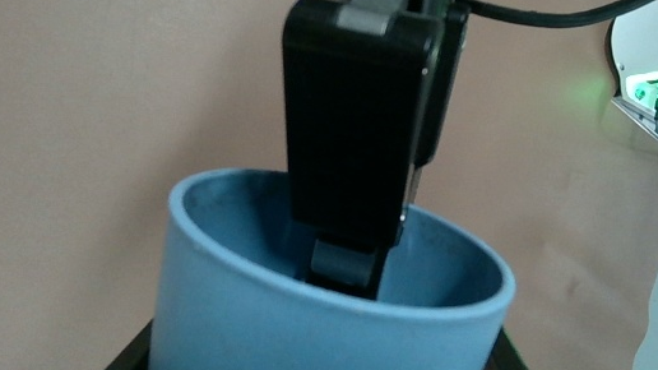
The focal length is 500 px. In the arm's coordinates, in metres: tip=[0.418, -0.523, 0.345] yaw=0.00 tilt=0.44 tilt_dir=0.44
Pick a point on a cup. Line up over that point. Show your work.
Cup: at (330, 360)
Where the gripper would land: (327, 346)
Gap right in the image ≈ -0.022 m
Gap up in the image ≈ 0.016 m, after correcting for the viewing angle (in raw pixels, the point is below the landing spot)
Image right, in the arm's axes = (cos(yaw), sin(yaw)) = (cos(0.00), sin(0.00)) = (1.000, 0.000)
Image up, in the arm's axes = (-sin(yaw), cos(yaw)) = (0.000, 1.000)
Move = gap right · image right + gap up · image up = -0.022 · (1.000, 0.000) + 0.016 · (0.000, 1.000) = (-0.022, 0.016) m
Goal = tip + move = (0.418, -0.523) + (-0.022, 0.016) = (0.396, -0.507) m
Length of the move = √((-0.022)² + 0.016²) = 0.027 m
Lined up before the move (within 0.02 m)? 0.027 ≥ 0.02, so no
